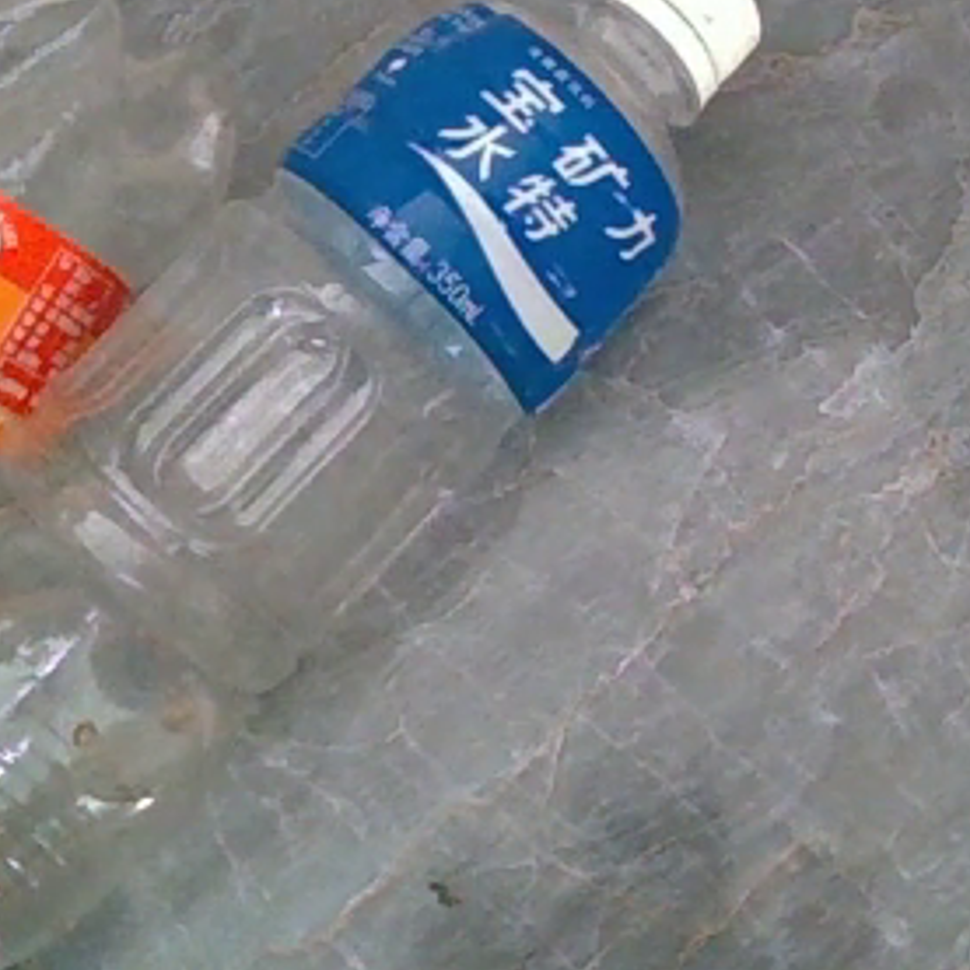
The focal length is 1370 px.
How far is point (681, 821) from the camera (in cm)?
26.4
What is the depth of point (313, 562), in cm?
23.2
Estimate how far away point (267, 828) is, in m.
0.264
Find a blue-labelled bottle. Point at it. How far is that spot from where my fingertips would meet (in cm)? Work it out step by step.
Where the fingertips would meet: pixel (653, 965), depth ≈ 9.3 cm
Blue-labelled bottle: pixel (341, 348), depth ≈ 22.7 cm
Ahead = object depth − fingertip depth = 22.7 − 9.3 = 13.4 cm
Right of the fingertips ≈ -5.1 cm
Down from the fingertips ≈ -5.2 cm
Straight-line distance = √(ahead² + right² + down²) = √(13.4² + (-5.1)² + (-5.2)²) = 15.3 cm
